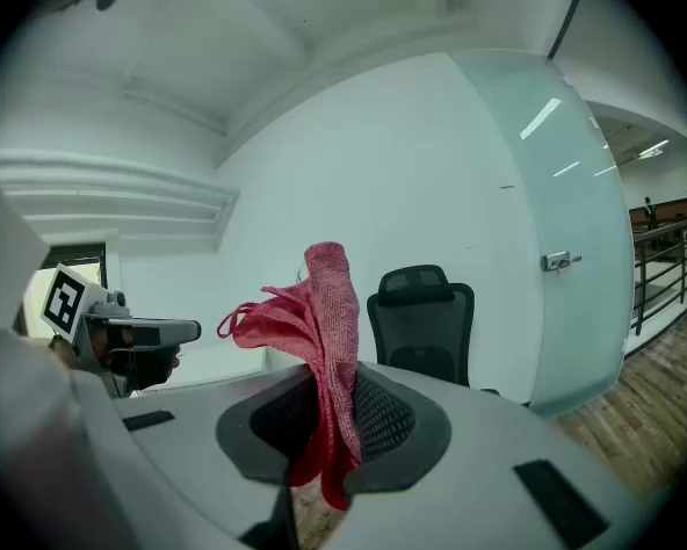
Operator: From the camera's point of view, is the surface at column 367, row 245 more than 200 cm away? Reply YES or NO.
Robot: NO
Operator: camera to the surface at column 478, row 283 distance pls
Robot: About 77.9 cm from the camera.
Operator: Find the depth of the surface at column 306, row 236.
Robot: I'd estimate 115.1 cm.
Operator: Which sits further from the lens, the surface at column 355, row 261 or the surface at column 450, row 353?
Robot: Probably the surface at column 355, row 261.
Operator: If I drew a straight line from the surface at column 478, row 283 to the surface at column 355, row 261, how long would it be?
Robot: About 68.8 cm, straight-line.
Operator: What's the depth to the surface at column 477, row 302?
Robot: That's 78.4 cm.
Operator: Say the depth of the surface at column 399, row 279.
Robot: Its depth is about 82.9 cm.
